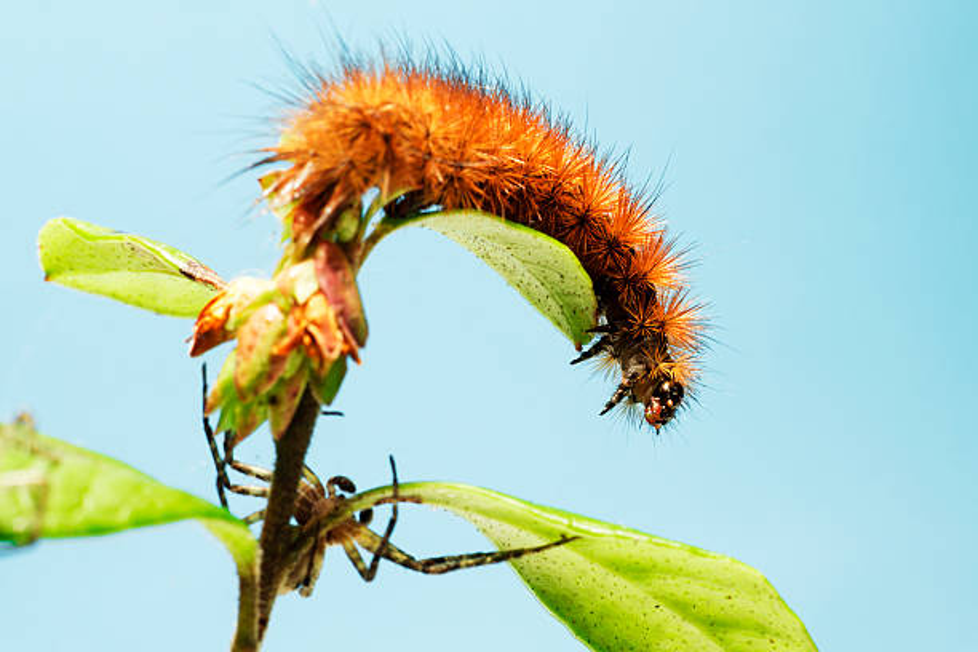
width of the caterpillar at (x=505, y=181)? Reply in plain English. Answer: The true width of the caterpillar at (x=505, y=181) is 1.1 centimetres.
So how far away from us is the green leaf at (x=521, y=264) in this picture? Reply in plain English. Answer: The depth at the green leaf at (x=521, y=264) is 13.7 centimetres.
